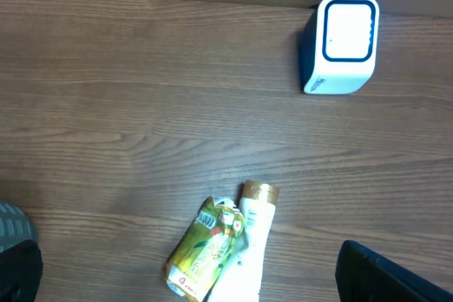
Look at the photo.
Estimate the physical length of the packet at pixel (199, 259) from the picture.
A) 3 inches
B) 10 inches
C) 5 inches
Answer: C
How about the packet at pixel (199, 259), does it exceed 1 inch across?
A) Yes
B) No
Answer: A
